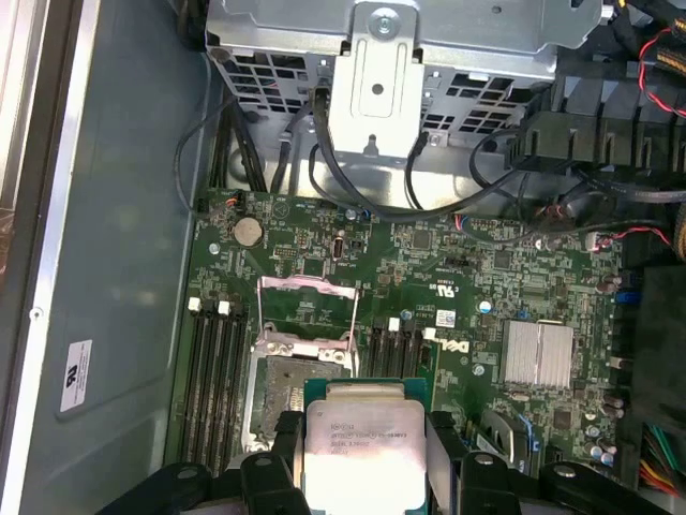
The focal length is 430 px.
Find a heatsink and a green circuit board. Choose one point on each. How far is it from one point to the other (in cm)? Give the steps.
Heatsink: at (537, 349), depth: about 28.6 cm
Green circuit board: at (420, 274), depth: about 30.1 cm
Gap in the image plane: about 9.2 cm
Depth gap = 30.1 - 28.6 = 1.5 cm
Total distance = sqrt(gap in the image plane^2 + depth gap^2) = sqrt(9.2^2 + 1.5^2) = 9.3 cm
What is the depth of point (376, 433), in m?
0.150
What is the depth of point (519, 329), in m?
0.289
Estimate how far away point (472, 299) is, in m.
0.299
